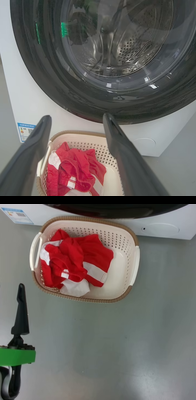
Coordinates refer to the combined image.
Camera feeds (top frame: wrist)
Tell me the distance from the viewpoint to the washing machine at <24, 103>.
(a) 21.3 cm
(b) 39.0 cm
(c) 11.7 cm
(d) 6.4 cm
(b)
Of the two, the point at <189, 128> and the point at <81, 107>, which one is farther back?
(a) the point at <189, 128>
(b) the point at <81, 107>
(a)
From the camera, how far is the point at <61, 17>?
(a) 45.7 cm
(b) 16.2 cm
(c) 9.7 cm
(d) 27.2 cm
(d)
